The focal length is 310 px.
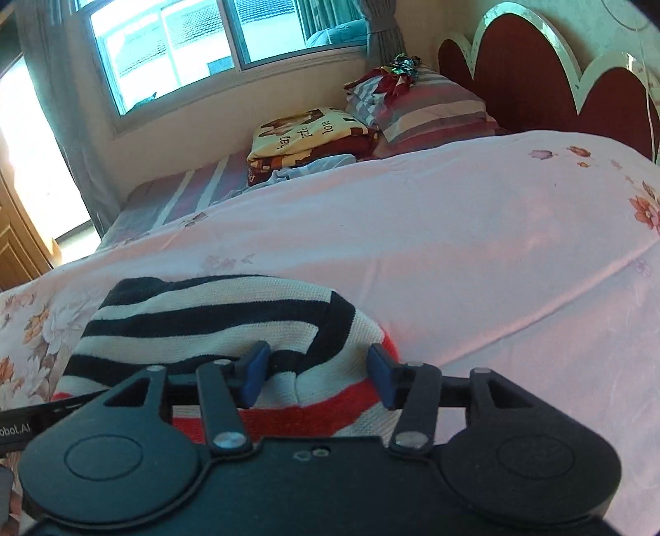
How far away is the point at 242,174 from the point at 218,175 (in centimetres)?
17.9

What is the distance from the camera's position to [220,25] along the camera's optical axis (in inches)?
49.91

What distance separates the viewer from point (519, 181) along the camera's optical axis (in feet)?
0.865

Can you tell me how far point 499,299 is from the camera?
17.3 cm

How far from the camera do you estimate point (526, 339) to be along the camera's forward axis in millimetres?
149

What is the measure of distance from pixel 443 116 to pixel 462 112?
3.14 inches

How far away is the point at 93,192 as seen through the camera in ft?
4.636

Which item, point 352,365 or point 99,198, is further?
point 99,198

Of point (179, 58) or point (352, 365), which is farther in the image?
point (179, 58)

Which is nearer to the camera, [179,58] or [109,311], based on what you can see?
[109,311]

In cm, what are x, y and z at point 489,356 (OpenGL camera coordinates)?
(9.1, -4.2, -14.9)

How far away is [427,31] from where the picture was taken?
1244 millimetres

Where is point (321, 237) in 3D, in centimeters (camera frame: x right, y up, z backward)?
(-0.1, 3.6, -25.9)

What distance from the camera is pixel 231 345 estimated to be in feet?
0.428

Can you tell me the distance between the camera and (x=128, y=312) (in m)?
0.159

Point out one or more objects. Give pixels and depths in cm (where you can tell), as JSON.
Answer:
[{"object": "garment", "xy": [215, 322], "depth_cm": 14.1}, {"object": "window", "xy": [198, 45]}]

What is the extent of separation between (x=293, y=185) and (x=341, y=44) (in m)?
1.599

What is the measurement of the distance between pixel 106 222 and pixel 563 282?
6.762ft
